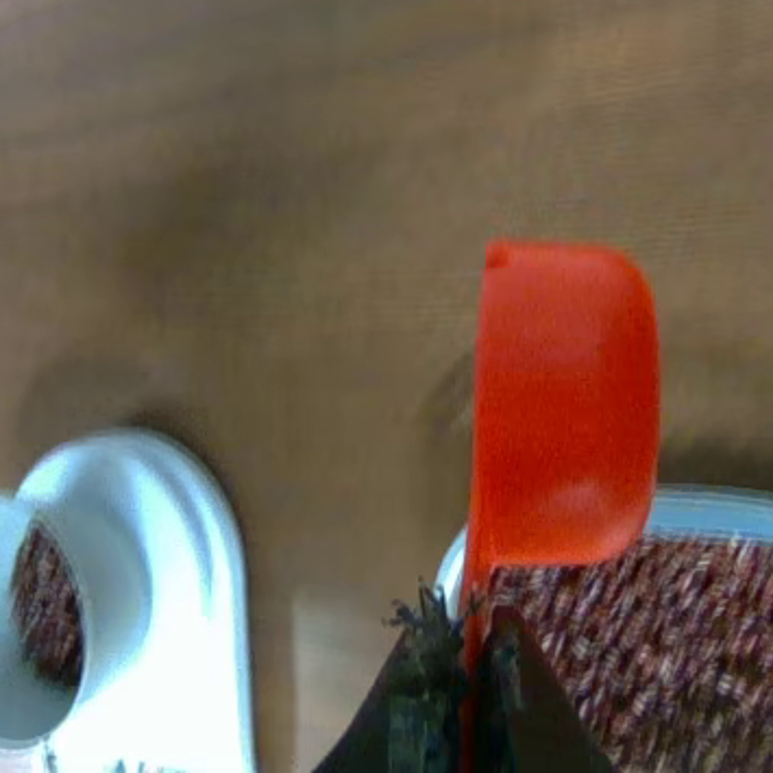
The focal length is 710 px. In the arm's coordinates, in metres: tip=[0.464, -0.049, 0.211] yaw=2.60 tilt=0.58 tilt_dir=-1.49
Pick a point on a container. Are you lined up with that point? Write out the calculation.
Container: at (691, 512)
Where the gripper would land: (665, 477)
Offset right in the image ≈ 0.016 m
Offset up in the image ≈ -0.003 m
Image right, in the arm's axes = (cos(yaw), sin(yaw)) = (cos(2.60), sin(2.60)) = (-0.857, 0.516)
Image up, in the arm's axes = (-sin(yaw), cos(yaw)) = (-0.516, -0.857)
Move = offset right × image right + offset up × image up = 0.016 × (-0.857, 0.516) + (-0.003) × (-0.516, -0.857) = (-0.012, 0.011) m
Target = tip + move = (0.464, -0.049) + (-0.012, 0.011) = (0.452, -0.038) m
Distance to move = √((-0.012)² + 0.011²) = 0.016 m
Lined up (within 0.02 m)? 0.016 < 0.02, so yes
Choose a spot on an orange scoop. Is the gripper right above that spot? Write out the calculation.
Orange scoop: at (565, 338)
Where the gripper would land: (665, 477)
Offset right in the image ≈ 0.010 m (measured in the arm's xy plane; from this camera angle, the point appears left of the landing spot)
Offset up in the image ≈ 0.041 m
Image right, in the arm's axes = (cos(yaw), sin(yaw)) = (cos(2.60), sin(2.60)) = (-0.857, 0.516)
Image up, in the arm's axes = (-sin(yaw), cos(yaw)) = (-0.516, -0.857)
Move = offset right × image right + offset up × image up = 0.010 × (-0.857, 0.516) + 0.041 × (-0.516, -0.857) = (-0.030, -0.030) m
Target = tip + move = (0.464, -0.049) + (-0.030, -0.030) = (0.434, -0.079) m
Distance to move = √((-0.030)² + (-0.030)²) = 0.042 m
Lined up (within 0.02 m)? 0.042 ≥ 0.02, so no
